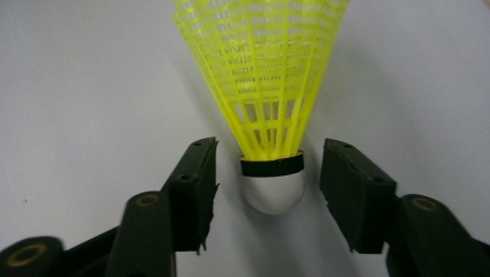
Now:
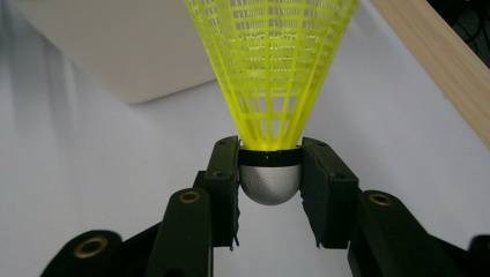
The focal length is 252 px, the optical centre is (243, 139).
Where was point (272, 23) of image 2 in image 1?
moved
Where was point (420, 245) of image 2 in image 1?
on the gripper
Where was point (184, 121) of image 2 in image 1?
out of view
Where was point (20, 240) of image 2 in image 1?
out of view
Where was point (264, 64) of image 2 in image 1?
moved
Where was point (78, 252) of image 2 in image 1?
on the gripper
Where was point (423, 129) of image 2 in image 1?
[399, 46]
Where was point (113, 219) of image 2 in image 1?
out of view
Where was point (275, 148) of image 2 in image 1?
moved
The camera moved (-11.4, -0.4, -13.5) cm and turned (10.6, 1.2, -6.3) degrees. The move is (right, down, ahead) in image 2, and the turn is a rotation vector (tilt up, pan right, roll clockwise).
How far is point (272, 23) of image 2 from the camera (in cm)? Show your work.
In image 1: it moved, so can't triangulate
Depth ≈ 7.4 cm
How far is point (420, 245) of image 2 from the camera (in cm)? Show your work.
In image 1: it moves with the camera, so can't triangulate
Depth ≈ 5.2 cm
